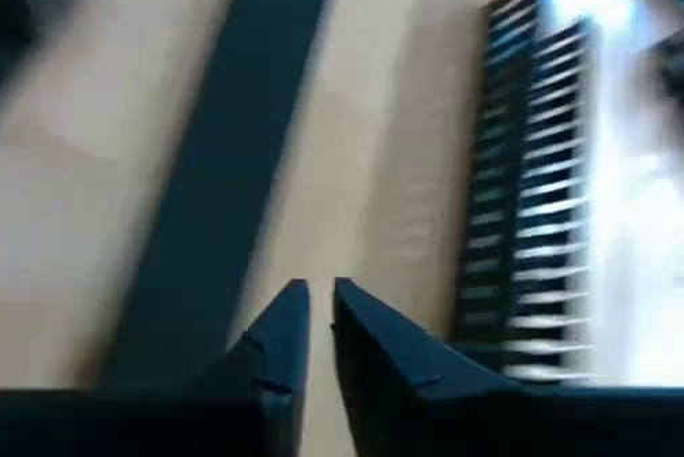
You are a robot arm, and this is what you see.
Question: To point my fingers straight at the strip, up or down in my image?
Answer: up

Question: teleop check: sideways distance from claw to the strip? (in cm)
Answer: left by 3.9 centimeters

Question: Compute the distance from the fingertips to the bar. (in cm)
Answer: ~18.9 centimeters

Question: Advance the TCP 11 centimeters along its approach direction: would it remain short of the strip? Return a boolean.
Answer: false

